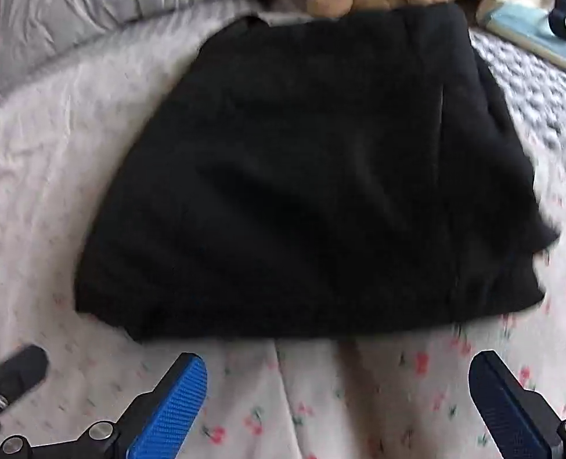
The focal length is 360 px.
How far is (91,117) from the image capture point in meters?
0.452

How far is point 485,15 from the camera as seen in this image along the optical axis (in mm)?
415

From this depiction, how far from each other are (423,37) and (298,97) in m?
0.095

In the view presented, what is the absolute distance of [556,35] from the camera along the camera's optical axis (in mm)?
371

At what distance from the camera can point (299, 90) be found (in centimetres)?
22.8

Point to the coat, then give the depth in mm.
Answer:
(313, 186), 175 mm

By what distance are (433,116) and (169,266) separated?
0.525 ft

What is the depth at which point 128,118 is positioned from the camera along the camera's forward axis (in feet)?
1.398

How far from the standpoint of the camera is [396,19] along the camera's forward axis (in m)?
0.224

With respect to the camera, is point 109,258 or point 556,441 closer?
point 556,441

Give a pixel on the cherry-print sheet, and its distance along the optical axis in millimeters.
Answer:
(337,458), 168 millimeters

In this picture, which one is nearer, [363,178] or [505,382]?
[505,382]

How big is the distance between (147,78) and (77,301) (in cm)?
38.4

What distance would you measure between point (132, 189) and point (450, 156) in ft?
0.598

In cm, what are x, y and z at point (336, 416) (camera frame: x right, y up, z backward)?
(2.8, -10.7, -18.3)

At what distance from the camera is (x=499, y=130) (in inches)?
5.80

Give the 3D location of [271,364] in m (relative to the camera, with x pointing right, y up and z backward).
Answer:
(-0.008, -0.083, -0.210)

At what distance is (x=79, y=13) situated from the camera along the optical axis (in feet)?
1.989

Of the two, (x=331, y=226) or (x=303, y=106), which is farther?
(x=303, y=106)
